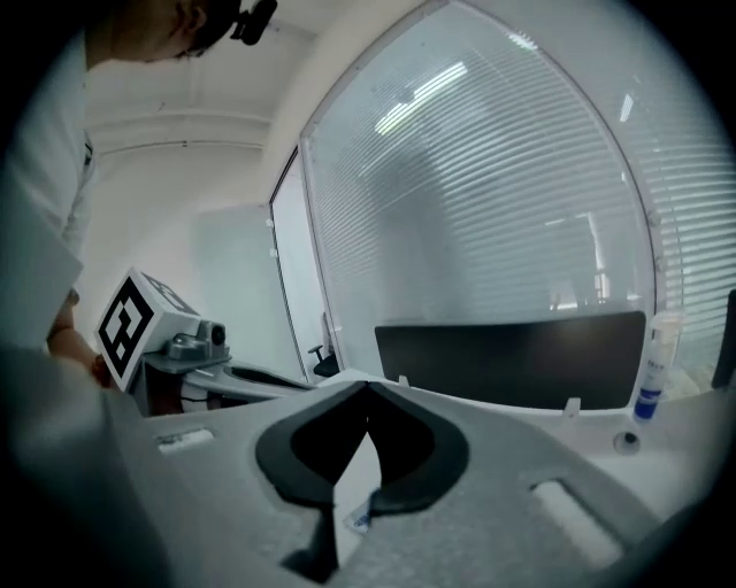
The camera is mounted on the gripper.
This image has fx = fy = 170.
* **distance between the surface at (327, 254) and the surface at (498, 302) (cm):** 72.7
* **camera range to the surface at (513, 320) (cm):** 31.5
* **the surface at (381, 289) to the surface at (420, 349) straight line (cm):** 24.7
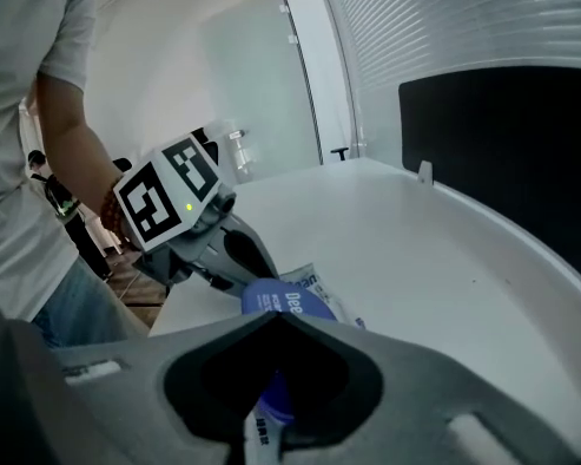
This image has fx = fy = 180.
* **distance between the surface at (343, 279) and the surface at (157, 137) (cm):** 221.3
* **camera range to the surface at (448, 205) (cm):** 26.4
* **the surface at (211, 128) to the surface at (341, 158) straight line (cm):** 122.6
